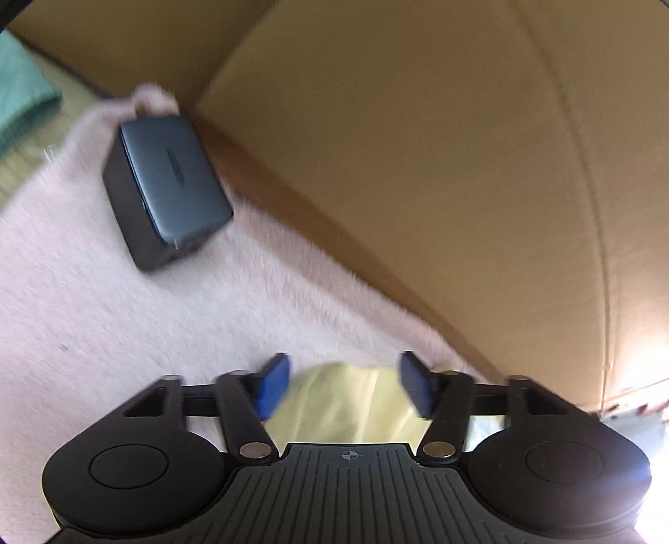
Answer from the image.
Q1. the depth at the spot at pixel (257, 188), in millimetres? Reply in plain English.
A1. In this image, the depth of the spot at pixel (257, 188) is roughly 170 mm.

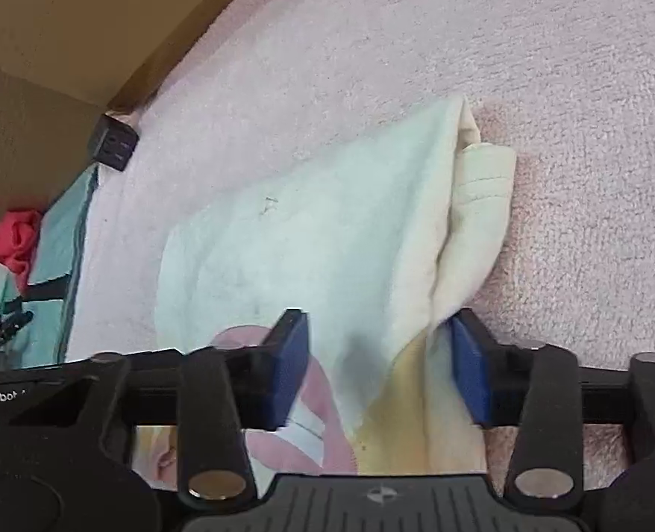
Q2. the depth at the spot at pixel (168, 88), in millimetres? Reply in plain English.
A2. In this image, the depth of the spot at pixel (168, 88) is roughly 476 mm.

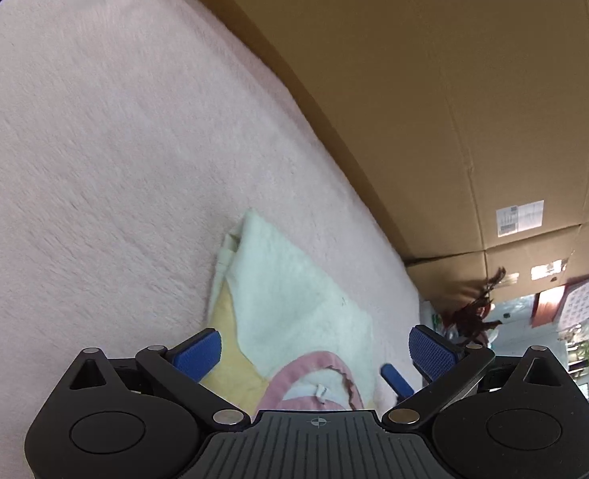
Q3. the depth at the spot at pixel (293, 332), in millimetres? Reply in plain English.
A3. In this image, the depth of the spot at pixel (293, 332) is roughly 208 mm.

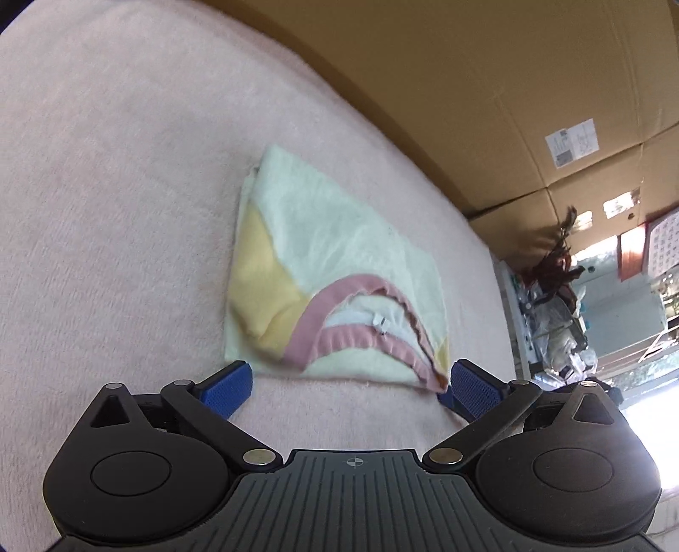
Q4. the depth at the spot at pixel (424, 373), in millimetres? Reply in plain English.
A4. In this image, the depth of the spot at pixel (424, 373) is roughly 244 mm.

